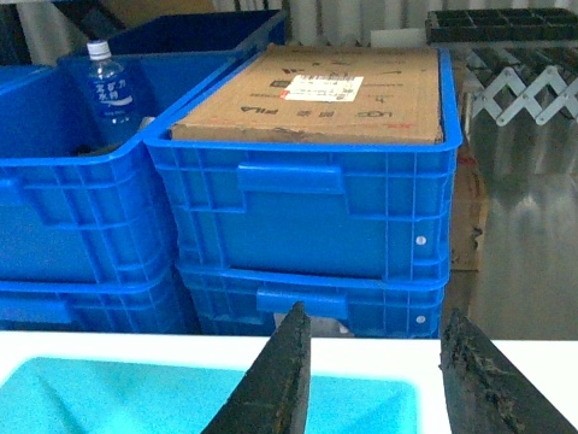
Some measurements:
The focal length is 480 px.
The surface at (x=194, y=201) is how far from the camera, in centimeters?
52.7 centimeters
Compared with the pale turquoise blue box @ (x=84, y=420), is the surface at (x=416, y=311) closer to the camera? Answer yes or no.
no
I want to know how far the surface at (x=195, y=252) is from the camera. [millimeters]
564 millimeters
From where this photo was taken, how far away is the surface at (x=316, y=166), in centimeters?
46.2 centimeters
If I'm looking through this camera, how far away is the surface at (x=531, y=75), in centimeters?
118.9 centimeters
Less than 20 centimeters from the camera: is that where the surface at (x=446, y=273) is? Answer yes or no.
no
